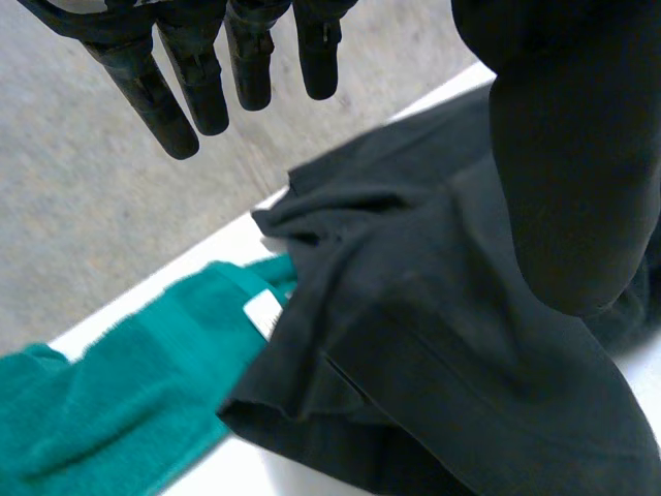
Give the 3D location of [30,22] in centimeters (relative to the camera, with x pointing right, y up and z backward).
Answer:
(-39.2, 29.9, -52.5)

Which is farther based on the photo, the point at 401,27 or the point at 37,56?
the point at 401,27

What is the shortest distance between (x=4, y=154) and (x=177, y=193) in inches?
8.99

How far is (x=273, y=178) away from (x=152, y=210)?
0.690 feet

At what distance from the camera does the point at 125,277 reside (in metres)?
0.662

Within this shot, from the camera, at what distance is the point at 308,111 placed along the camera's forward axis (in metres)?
0.727

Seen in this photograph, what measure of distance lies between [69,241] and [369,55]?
60.1 cm

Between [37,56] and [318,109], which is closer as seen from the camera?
[37,56]

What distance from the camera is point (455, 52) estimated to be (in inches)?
33.16

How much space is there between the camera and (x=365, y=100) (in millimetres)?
776

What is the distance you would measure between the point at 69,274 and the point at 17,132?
0.698 ft

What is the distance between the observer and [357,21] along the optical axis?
0.723 meters

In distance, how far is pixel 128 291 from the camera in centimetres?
66.2

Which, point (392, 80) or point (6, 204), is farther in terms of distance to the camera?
point (392, 80)

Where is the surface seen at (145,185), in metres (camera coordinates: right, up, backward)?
(-0.296, 0.105, -0.641)

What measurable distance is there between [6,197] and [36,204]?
0.035 m

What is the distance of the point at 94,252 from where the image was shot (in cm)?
63.3

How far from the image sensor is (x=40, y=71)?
54.4 cm

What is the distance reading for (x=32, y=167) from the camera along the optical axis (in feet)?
1.864

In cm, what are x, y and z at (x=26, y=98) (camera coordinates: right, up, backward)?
(-41.4, 20.7, -54.5)

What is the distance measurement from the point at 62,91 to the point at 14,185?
0.485 feet
